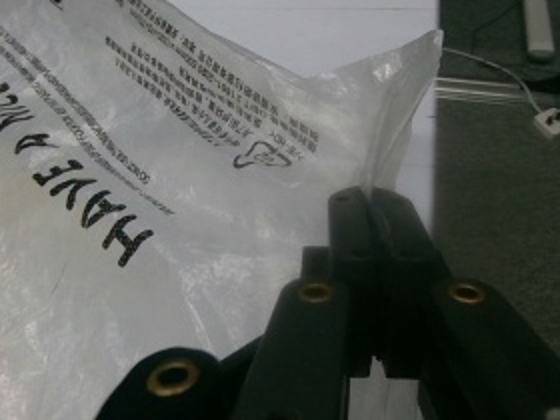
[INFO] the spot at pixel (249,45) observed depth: 20.3 cm
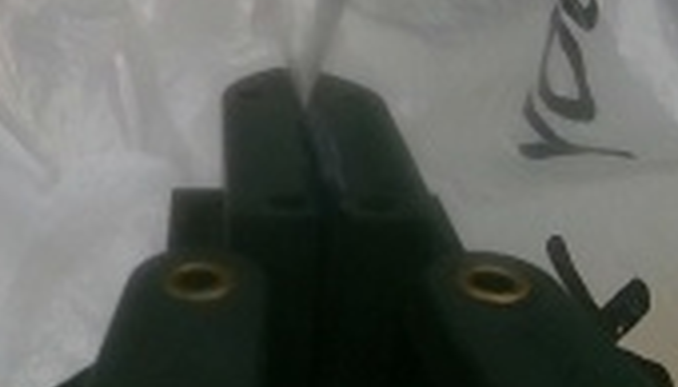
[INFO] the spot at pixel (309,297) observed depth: 8.3 cm
